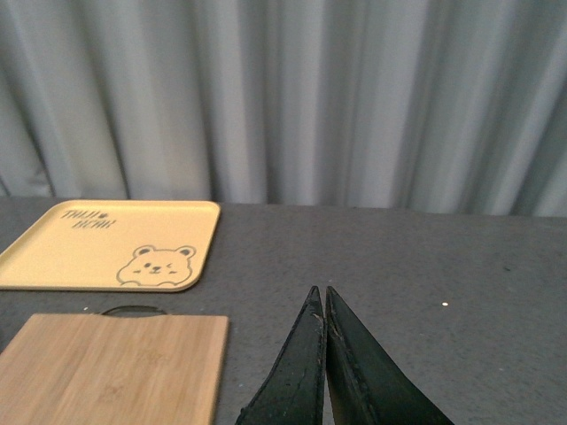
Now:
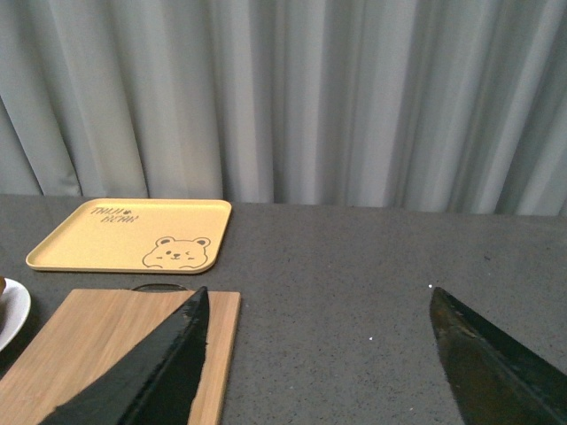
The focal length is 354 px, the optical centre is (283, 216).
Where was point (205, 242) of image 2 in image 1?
[189, 251]
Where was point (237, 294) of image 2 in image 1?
[225, 318]
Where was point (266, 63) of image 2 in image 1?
[256, 46]
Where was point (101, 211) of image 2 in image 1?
[73, 214]
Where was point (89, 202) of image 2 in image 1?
[61, 204]
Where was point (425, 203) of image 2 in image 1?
[435, 203]
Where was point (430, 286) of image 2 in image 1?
[444, 304]
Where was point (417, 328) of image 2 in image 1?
[434, 359]
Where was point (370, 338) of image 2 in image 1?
hidden
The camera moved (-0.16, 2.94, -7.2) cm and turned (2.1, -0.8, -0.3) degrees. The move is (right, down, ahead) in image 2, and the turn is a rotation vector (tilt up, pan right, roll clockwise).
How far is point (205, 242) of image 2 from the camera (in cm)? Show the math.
In image 1: (189, 251)
Lens distortion: small
Without the rotation = (189, 251) rotated by (-2.1, 0.8, 0.3) degrees = (194, 264)
Parallax in y = 264 - 242 = 22 px
Pixels from centre = 264 - 216 = 48 px
Depth = (focal length * move down - pixels from centre * move ahead) / parallax = (354 * 2.94 - 48 * (-7.2)) / 22 = (1040.76 - (-345.6)) / 22 = 1386.36 / 22 = 63.0 cm
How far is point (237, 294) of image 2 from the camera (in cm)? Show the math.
In image 1: (225, 318)
Lens distortion: small
Without the rotation = (225, 318) rotated by (-2.1, 0.8, 0.3) degrees = (229, 332)
Parallax in y = 332 - 294 = 38 px
Pixels from centre = 332 - 216 = 116 px
Depth = (focal length * move down - pixels from centre * move ahead) / parallax = (354 * 2.94 - 116 * (-7.2)) / 38 = (1040.76 - (-835.2)) / 38 = 1875.96 / 38 = 49.4 cm
